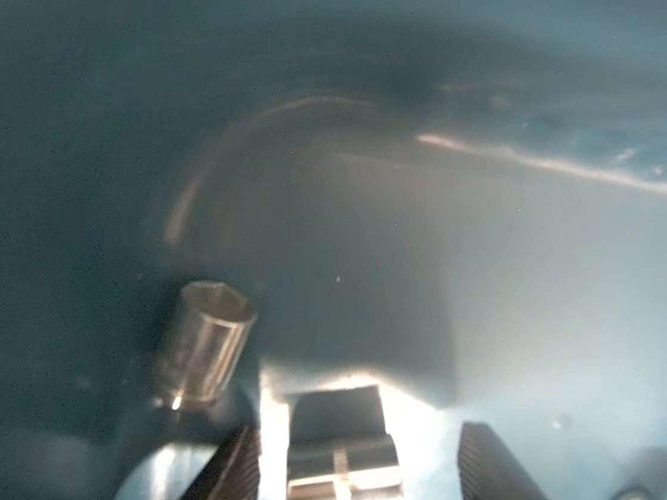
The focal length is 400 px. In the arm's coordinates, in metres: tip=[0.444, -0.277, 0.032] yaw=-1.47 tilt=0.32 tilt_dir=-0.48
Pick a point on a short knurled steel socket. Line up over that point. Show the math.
Short knurled steel socket: pixel (343, 482)
Going straight down, the gripper lands at: (358, 404)
Gap right in the image: about -0.005 m
Gap up in the image: about -0.012 m
Image right, in the arm's axes = (cos(yaw), sin(yaw)) = (cos(-1.47), sin(-1.47)) = (0.101, -0.995)
Image up, in the arm's axes = (-sin(yaw), cos(yaw)) = (0.995, 0.101)
Move = gap right * image right + gap up * image up = -0.005 * (0.101, -0.995) + (-0.012) * (0.995, 0.101) = (-0.012, 0.004) m
Target = tip + move = (0.444, -0.277) + (-0.012, 0.004) = (0.432, -0.273) m
Distance to move = sqrt((-0.012)^2 + 0.004^2) = 0.013 m
Already lined up (within 0.02 m)? 0.013 < 0.02, so yes
